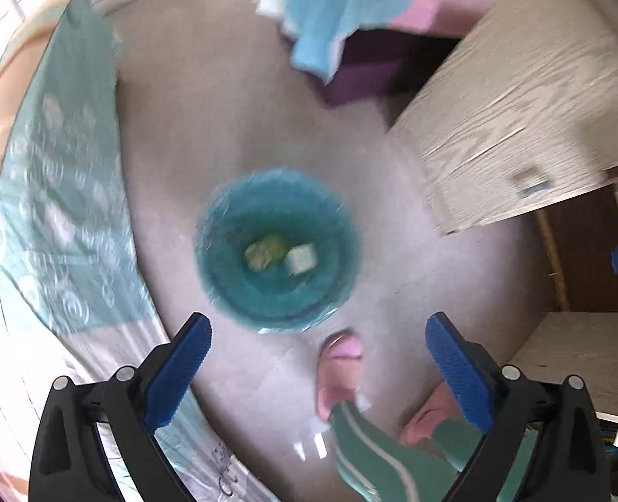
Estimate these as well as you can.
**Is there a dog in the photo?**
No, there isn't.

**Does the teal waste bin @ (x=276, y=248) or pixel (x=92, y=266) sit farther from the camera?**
teal waste bin @ (x=276, y=248)

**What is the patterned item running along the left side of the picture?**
It is a piece of patterned fabric that looks like bedding.

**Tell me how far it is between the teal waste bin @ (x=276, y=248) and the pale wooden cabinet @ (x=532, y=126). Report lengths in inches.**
23

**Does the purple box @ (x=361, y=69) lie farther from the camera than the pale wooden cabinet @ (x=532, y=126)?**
yes

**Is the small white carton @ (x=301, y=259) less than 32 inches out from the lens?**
yes

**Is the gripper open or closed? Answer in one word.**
Open

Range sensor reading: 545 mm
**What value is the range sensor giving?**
545 mm

